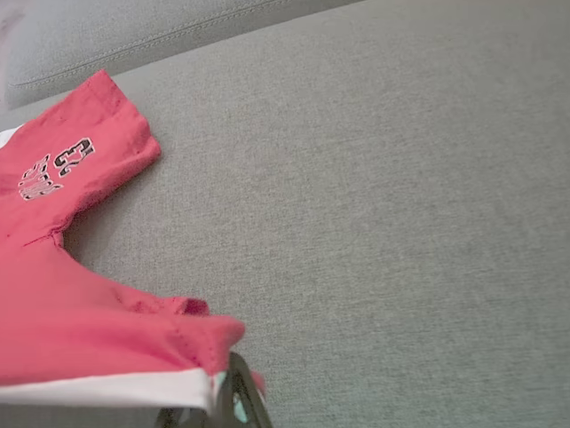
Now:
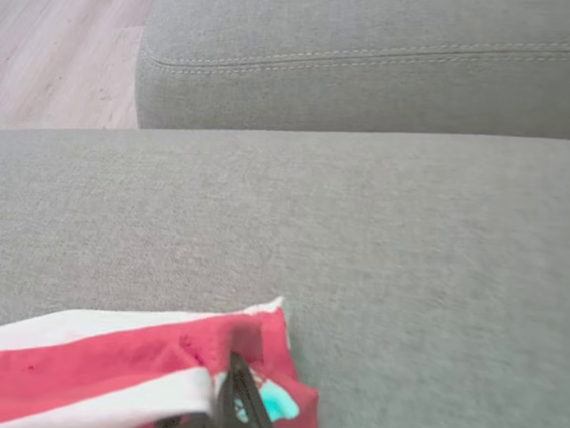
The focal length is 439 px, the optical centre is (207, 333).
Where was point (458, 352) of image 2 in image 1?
[186, 93]
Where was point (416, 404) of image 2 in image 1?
[171, 112]
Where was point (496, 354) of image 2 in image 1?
[201, 87]
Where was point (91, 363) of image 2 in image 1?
[10, 151]
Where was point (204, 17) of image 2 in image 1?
[41, 51]
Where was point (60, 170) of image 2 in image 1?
out of view
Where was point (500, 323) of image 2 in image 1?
[202, 79]
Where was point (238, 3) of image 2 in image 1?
[60, 38]
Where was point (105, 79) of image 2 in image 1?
out of view
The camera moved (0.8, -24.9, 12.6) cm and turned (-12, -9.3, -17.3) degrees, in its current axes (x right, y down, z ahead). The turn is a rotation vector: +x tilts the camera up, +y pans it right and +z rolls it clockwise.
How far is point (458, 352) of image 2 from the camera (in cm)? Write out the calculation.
Match in image 1: (186, 93)
Lens distortion: small
Without the rotation = (186, 93) rotated by (12, 9.3, 17.3) degrees = (360, -32)
Parallax in y = -32 − 352 = -384 px
Pixels from centre = -32 − 333 = -365 px
Depth = (focal length × move down − pixels from centre × move ahead) / parallax = (439 × (-24.9) − (-365) × 12.6) / (-384) = (-10931.1 − (-4599)) / (-384) = -6332.1 / (-384) = 16.5 cm
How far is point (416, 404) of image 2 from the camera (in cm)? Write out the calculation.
Match in image 1: (171, 112)
Lens distortion: small
Without the rotation = (171, 112) rotated by (12, 9.3, 17.3) degrees = (335, -11)
Parallax in y = -11 − 404 = -415 px
Pixels from centre = -11 − 333 = -344 px
Depth = (focal length × move down − pixels from centre × move ahead) / parallax = (439 × (-24.9) − (-344) × 12.6) / (-415) = (-10931.1 − (-4334.4)) / (-415) = -6596.7 / (-415) = 15.9 cm
